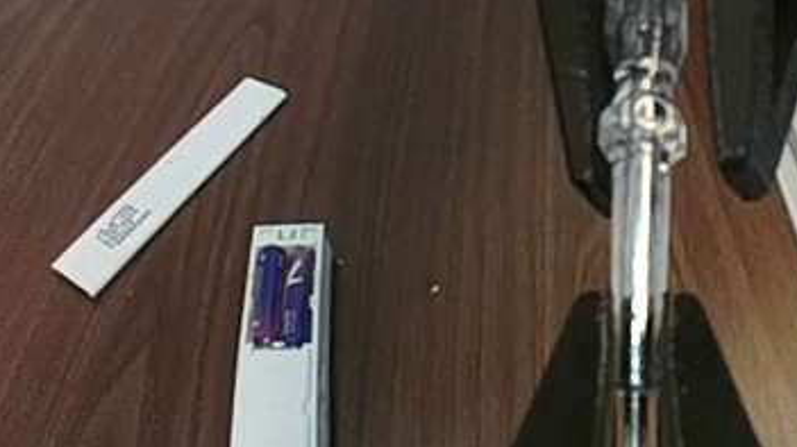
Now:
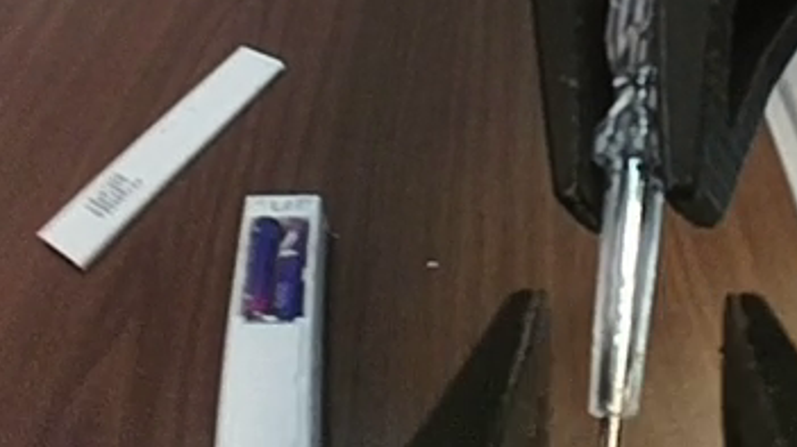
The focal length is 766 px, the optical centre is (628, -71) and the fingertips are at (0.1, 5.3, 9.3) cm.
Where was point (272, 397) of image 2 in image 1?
[282, 421]
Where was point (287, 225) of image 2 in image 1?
[293, 254]
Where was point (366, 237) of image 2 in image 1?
[370, 263]
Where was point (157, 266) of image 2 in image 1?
[168, 295]
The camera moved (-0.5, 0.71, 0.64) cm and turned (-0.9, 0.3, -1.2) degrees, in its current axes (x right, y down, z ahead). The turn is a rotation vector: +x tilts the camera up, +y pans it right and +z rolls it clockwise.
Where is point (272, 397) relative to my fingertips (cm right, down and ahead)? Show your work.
Same point in image 1: (282, 421)
Lens distortion: too large to triangulate
Depth ≈ 18.9 cm
Right of the camera ≈ -11.0 cm
Down from the camera ≈ 14.5 cm
From the fingertips = (right, down, depth) - fingertips = (-11.0, 14.5, 18.9) - (0.1, 5.3, 9.3) = (-11.1, 9.2, 9.6) cm
Would the fingertips close on that exact spot? no
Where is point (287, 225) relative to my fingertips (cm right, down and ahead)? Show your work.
Same point in image 1: (293, 254)
Lens distortion: too large to triangulate
Depth ≈ 25.1 cm
Right of the camera ≈ -12.7 cm
Down from the camera ≈ 11.0 cm
From the fingertips = (right, down, depth) - fingertips = (-12.7, 11.0, 25.1) - (0.1, 5.3, 9.3) = (-12.8, 5.7, 15.8) cm
Would the fingertips close on that exact spot? no
